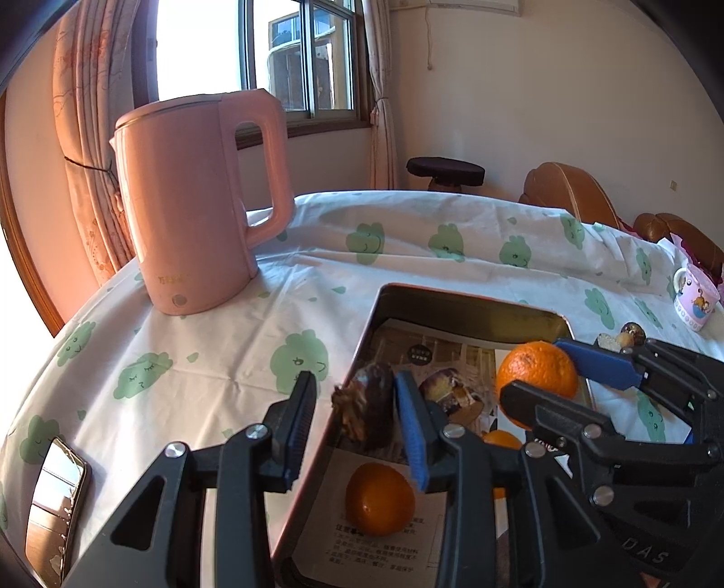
**Question:** Which of these two is further from the camera: point (329,168), point (269,464)?
**Answer:** point (329,168)

**Question:** Depth reading at point (360,154)?
**Answer:** about 189.3 cm

**Question:** If you measured straight from point (197,199) to point (474,280) with a ruler, what would you get?
**Answer:** about 28.9 cm

**Question:** Estimate how far from the lens point (158,282) is.
**Answer:** about 23.0 cm

**Question:** Can you tell how far point (396,484) is from the camera?
**Answer:** about 10.8 cm

**Question:** depth of point (197,199)
**Answer:** about 20.9 cm

**Question:** Say the depth of point (474,280).
**Answer:** about 27.8 cm

